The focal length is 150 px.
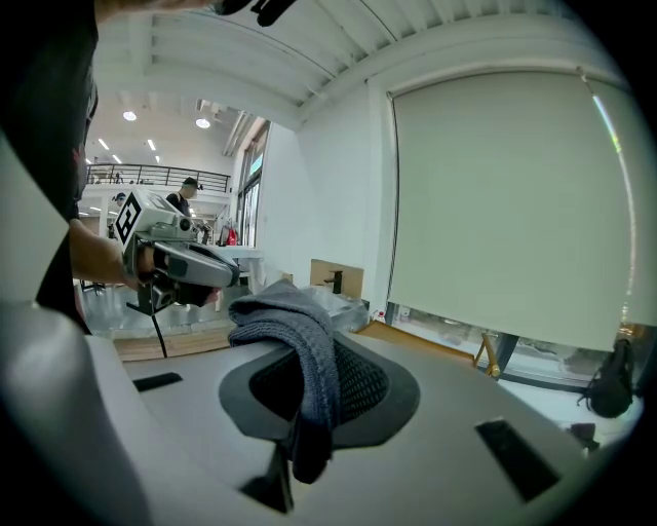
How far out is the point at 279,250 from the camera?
2.036m

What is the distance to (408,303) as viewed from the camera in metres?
1.022

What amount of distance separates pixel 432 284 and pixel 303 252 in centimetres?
121.7

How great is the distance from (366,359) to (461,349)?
4.921ft

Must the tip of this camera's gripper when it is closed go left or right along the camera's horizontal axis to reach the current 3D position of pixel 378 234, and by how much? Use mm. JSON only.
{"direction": "right", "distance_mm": 340}

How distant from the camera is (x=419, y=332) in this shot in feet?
3.890

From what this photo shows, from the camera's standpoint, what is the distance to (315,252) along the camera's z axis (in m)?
1.469

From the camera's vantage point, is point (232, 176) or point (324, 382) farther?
point (232, 176)

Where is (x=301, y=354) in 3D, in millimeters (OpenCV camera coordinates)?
(-16, 58, 84)

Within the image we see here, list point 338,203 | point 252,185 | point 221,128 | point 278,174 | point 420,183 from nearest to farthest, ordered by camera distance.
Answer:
point 420,183, point 338,203, point 278,174, point 252,185, point 221,128

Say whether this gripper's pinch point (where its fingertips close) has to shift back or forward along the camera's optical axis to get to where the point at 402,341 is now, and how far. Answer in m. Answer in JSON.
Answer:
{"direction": "forward", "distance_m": 0.656}

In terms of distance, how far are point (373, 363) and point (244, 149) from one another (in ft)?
27.340

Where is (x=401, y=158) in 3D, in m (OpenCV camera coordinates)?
(0.595, -0.801, 1.046)

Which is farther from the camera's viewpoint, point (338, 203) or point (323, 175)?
point (323, 175)

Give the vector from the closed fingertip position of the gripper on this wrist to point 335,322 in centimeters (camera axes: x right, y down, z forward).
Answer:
(4.6, 27.5, 65.9)

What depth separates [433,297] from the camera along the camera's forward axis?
89.5 cm

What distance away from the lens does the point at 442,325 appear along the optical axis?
113.3 cm

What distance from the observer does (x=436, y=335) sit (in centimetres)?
114.1

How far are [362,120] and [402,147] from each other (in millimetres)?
410

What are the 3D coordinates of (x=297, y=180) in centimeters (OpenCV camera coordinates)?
(-37.2, -95.8, 175.8)

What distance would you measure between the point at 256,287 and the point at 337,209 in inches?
60.19

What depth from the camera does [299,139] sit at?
1.773 meters

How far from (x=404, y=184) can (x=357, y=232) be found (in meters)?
0.532

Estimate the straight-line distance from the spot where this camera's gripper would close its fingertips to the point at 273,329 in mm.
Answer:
33

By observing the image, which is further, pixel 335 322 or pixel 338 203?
pixel 338 203

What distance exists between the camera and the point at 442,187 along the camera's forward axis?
0.845 meters

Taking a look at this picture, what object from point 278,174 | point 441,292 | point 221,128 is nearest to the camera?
point 441,292
